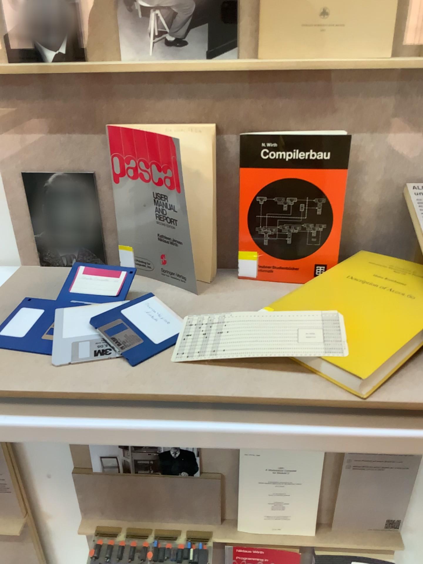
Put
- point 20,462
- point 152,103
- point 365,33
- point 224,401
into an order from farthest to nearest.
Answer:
point 20,462 → point 152,103 → point 365,33 → point 224,401

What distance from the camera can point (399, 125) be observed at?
617 mm

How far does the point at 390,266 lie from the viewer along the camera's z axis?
2.07ft

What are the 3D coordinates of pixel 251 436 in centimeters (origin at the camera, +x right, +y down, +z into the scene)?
(4, 16, 48)

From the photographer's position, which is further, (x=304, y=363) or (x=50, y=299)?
(x=50, y=299)

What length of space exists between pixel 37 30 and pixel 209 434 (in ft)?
1.77

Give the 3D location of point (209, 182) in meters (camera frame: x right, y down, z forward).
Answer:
(0.00, -0.13, 0.65)

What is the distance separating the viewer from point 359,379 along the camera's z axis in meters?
0.46

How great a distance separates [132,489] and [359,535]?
510 mm

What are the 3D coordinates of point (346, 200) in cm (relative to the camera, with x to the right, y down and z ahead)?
(19, -11, 67)

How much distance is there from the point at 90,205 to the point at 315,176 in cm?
33

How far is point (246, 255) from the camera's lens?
0.68 meters

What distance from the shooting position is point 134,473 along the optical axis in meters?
1.00

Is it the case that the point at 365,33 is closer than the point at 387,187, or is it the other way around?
the point at 365,33

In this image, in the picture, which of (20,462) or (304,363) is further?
(20,462)

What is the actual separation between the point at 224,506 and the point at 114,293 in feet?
2.22

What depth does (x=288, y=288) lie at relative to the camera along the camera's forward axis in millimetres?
660

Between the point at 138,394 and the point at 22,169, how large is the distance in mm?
392

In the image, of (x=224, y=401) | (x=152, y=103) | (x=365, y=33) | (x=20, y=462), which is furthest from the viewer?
(x=20, y=462)

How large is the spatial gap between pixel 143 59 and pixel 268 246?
0.98ft

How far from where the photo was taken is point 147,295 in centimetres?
63

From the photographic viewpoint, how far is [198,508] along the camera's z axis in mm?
1041

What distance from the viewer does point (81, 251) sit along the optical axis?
0.73m
